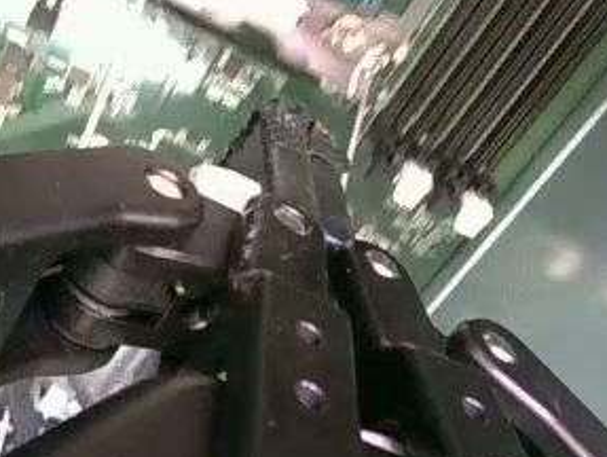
How far does point (413, 240) lie from the point of view of this shot? Measure in cm.
Answer:
Approx. 25.7 centimetres.
Are the camera and point (34, 326) separated by more than 20 centimetres?
Answer:
No.
How far into the scene is point (468, 212), counting from the camera? Measure in cm.
Answer:
Approx. 23.3 centimetres.
Could you estimate how far point (282, 56) is from the camera? Measure in cm.
Answer:
Approx. 22.0 centimetres.
I'm wondering how far point (282, 56) is from point (413, 240). Measure in cm.
Answer:
Approx. 7.2 centimetres.
Which one is more distant from the lens: point (191, 265) or point (303, 161)?
Answer:
Point (303, 161).
